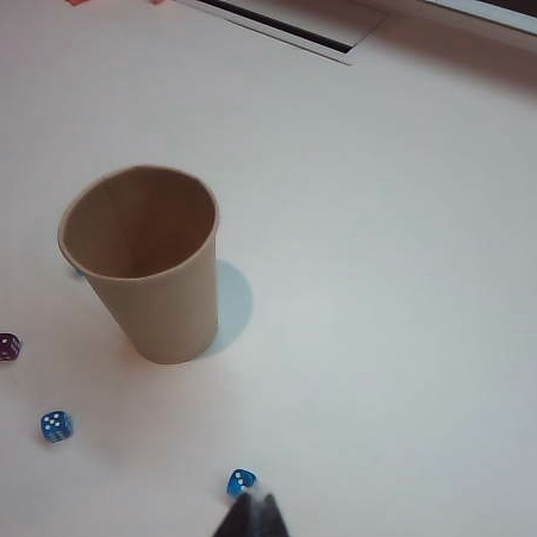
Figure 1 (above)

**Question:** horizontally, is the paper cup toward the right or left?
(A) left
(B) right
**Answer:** A

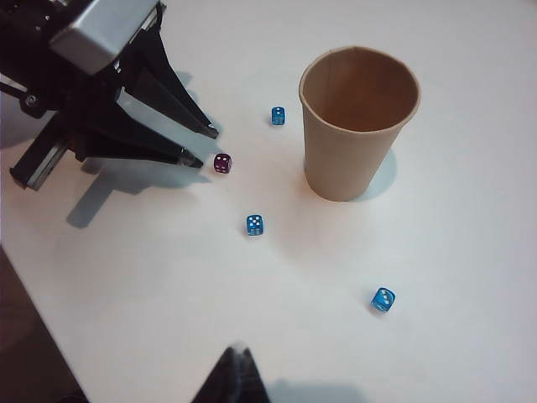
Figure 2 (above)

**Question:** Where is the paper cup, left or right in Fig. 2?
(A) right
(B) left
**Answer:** A

